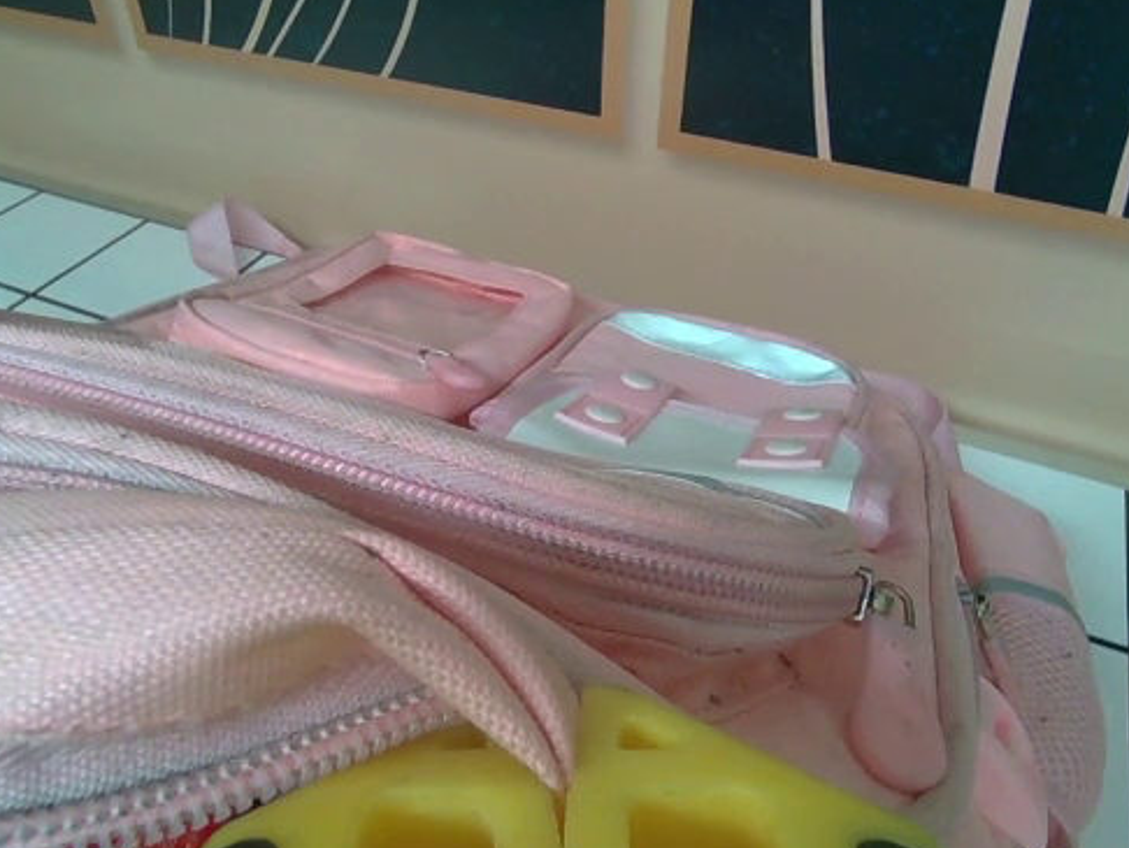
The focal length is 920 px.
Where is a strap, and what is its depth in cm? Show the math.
Pixel: (228, 224)
Edge pixels: (192, 250), (273, 223)
Apparent size = √((273 − 192)² + (250 − 223)²) = 85 px
Physical size ≈ 5.4 cm
Distance from the camera = focal length × physical size ÷ apparent size = 920 × 5.4 ÷ 85 = 58.4 cm
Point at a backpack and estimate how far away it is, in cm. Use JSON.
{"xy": [170, 561], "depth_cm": 7.3}
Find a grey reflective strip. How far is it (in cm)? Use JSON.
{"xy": [997, 584], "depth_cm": 31.4}
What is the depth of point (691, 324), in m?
0.380
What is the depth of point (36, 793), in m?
0.066
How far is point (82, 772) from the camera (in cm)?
6.6
